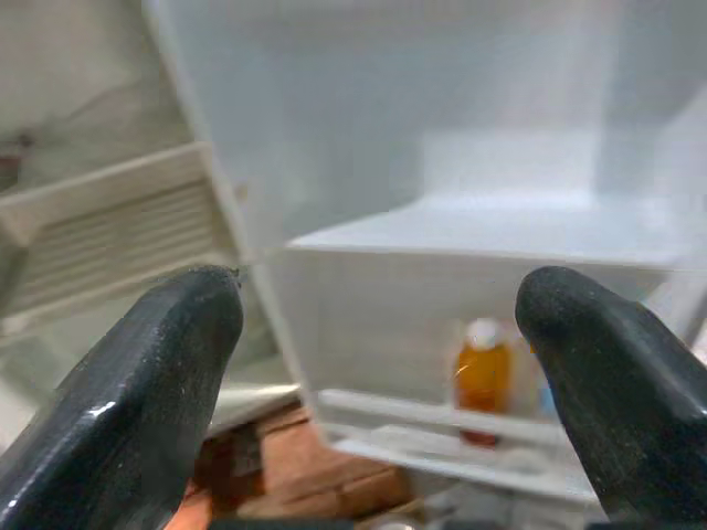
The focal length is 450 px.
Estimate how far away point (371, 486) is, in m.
0.714
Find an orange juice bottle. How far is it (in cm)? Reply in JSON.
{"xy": [482, 378], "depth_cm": 49.6}
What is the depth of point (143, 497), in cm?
6.3
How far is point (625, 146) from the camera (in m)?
0.331
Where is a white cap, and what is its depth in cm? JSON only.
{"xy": [484, 331], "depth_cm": 47.9}
